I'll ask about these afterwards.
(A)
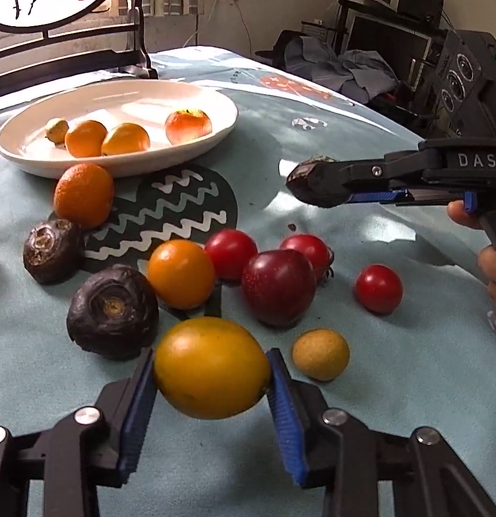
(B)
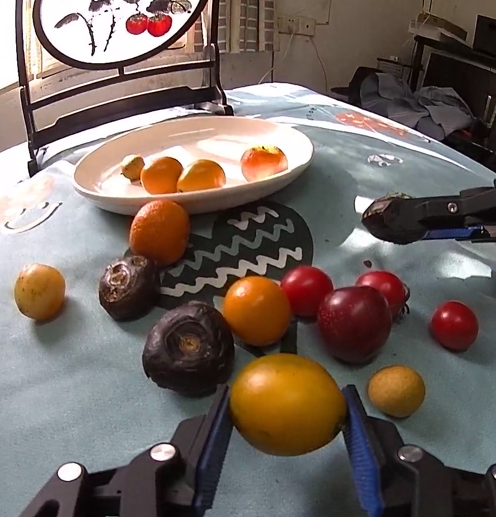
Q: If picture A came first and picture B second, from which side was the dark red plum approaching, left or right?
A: left
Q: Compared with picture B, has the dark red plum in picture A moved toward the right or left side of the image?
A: left
